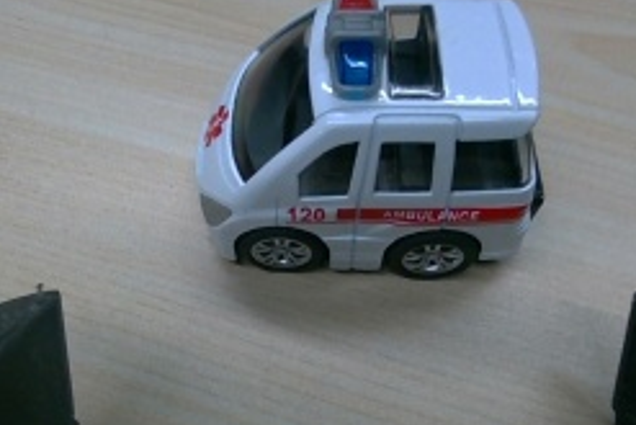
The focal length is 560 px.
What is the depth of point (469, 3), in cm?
9.2
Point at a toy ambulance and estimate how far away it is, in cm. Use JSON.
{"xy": [374, 137], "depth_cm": 8.6}
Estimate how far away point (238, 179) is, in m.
0.097
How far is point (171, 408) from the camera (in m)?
0.102
